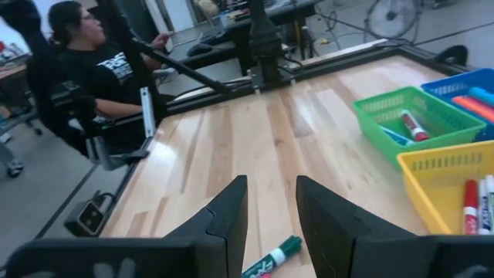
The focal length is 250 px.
the marker seen at 265,267 ahead of fingertips along the tool axis: 12.2 cm.
the marker seen at 265,267 vert. offset from the gripper's centerline, wrist cam: 18.2 cm down.
